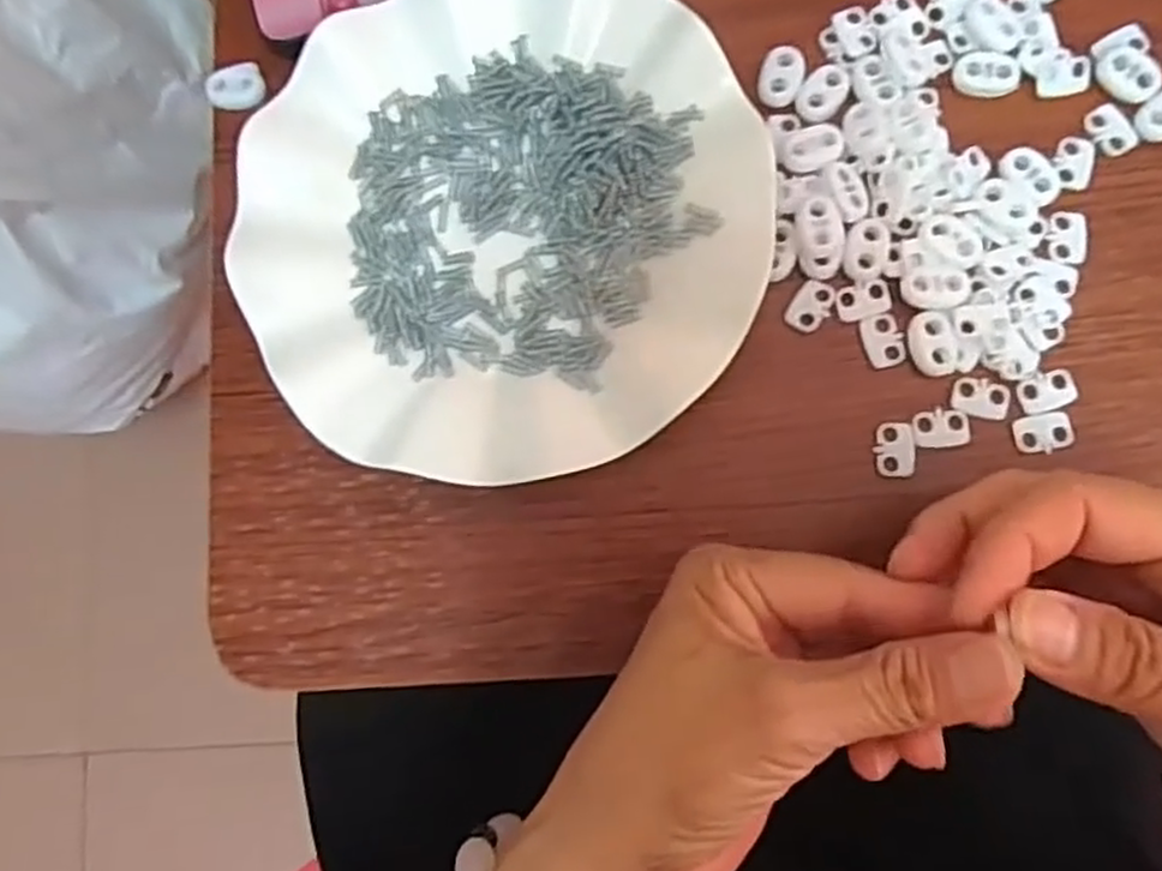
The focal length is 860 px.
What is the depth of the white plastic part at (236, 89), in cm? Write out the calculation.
Edges: (204, 86), (266, 86)
Physical size ≈ 2.4 cm
Apparent size = 266 − 204 = 62 px
Distance = focal length × physical size / apparent size = 860 × 2.4 / 62 = 33.3 cm
